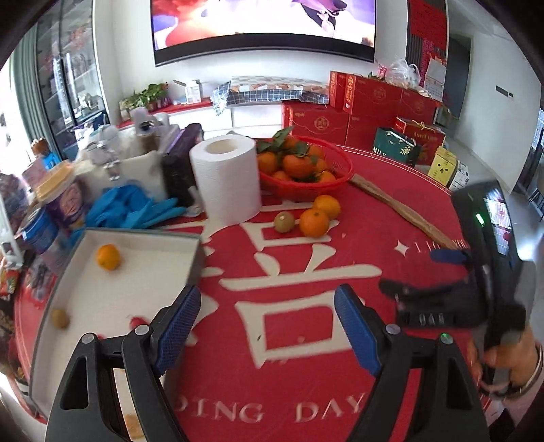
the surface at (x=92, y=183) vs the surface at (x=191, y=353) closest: The surface at (x=191, y=353).
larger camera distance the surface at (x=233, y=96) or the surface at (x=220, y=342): The surface at (x=233, y=96).
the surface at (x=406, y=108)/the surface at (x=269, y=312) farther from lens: The surface at (x=406, y=108).
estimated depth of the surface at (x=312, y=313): 19.7 cm.
